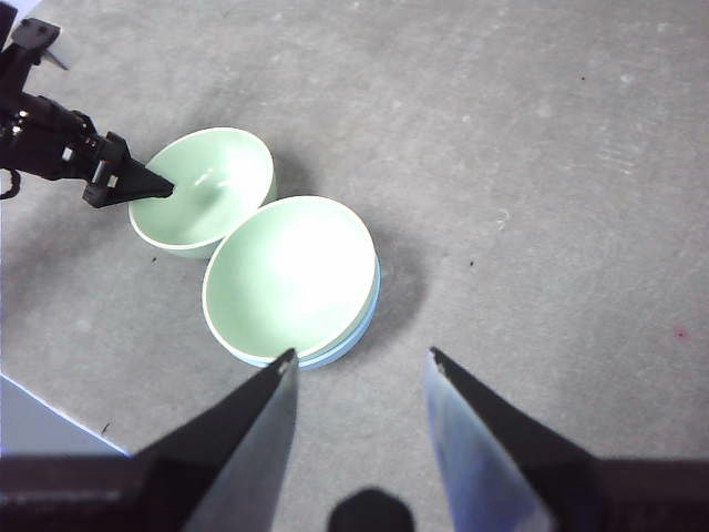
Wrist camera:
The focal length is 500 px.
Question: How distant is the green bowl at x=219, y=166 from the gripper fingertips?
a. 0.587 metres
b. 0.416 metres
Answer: b.

